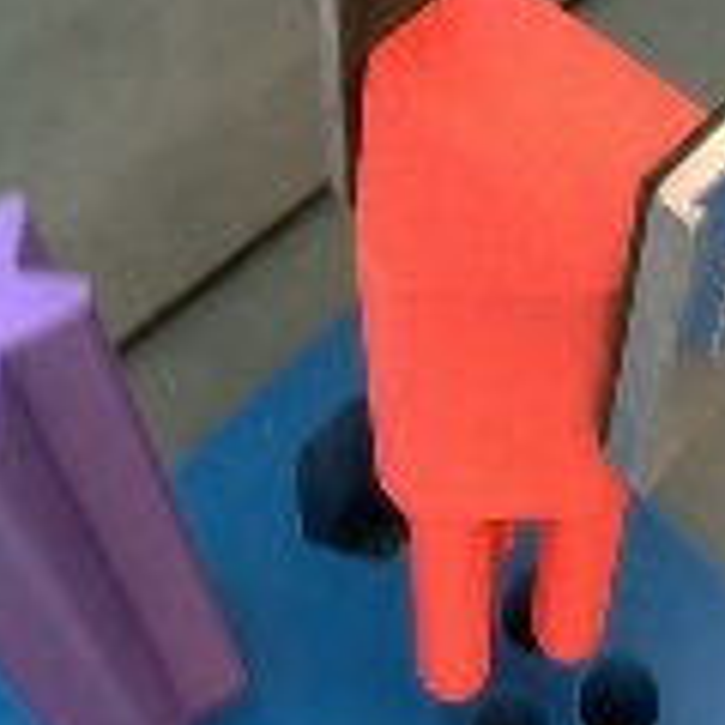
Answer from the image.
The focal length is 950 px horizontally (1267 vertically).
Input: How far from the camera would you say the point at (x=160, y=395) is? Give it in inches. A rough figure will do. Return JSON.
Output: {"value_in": 14}
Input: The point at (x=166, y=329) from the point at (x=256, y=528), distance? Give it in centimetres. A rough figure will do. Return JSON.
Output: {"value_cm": 13}
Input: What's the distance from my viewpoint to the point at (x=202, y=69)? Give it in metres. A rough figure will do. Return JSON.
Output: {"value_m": 0.37}
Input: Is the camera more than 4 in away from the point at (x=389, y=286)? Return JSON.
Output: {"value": true}
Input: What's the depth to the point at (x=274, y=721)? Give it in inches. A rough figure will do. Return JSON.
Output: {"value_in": 9}
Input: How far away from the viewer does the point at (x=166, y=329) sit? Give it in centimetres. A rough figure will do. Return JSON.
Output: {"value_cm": 37}
